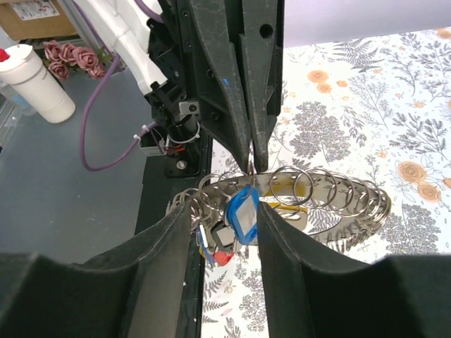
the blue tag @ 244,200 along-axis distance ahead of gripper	1.1 cm
